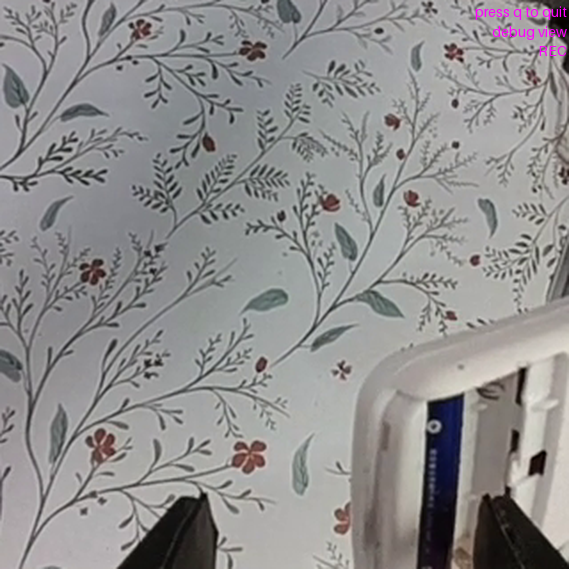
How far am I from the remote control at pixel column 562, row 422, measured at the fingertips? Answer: 4.2 cm
